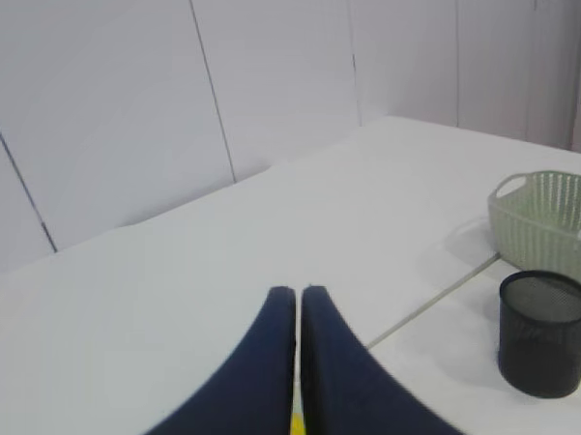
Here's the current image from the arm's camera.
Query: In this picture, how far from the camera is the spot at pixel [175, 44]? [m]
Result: Looks like 0.920 metres.
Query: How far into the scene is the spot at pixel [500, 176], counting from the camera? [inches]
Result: I'd say 36.1 inches.
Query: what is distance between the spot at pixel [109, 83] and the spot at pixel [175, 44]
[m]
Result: About 0.148 metres.
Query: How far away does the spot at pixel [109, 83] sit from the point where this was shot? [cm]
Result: That's 87.8 centimetres.
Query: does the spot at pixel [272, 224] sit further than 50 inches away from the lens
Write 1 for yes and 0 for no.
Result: 0
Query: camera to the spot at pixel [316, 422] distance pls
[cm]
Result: Depth: 7.7 centimetres.
